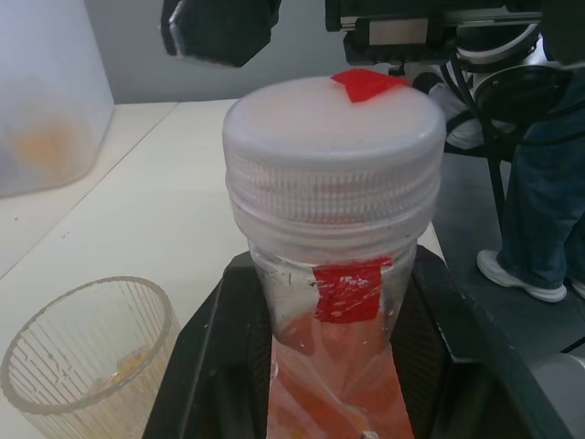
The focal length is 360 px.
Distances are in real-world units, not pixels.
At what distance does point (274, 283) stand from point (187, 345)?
18 mm

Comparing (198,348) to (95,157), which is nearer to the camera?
(198,348)

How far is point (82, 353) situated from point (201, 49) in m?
0.161

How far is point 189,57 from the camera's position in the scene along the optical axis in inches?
2.67

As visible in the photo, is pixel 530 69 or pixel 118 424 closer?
pixel 118 424

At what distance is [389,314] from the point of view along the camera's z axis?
0.069 metres

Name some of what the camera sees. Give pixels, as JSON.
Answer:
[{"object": "glass", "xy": [87, 357]}]

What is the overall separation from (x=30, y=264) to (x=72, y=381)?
0.223m

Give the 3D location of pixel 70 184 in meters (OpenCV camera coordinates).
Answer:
(-0.276, -0.049, 0.445)

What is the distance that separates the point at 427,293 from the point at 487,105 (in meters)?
0.263

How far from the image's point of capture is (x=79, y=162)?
44.1cm

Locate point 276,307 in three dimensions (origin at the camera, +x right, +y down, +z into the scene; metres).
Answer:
(-0.003, 0.016, 0.070)

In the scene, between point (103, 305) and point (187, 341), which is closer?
point (187, 341)

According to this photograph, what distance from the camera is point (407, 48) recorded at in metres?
0.114

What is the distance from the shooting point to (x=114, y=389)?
5.16 inches

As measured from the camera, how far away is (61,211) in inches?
15.72

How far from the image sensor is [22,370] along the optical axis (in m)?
0.147

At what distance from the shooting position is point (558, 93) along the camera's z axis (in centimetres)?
25.4
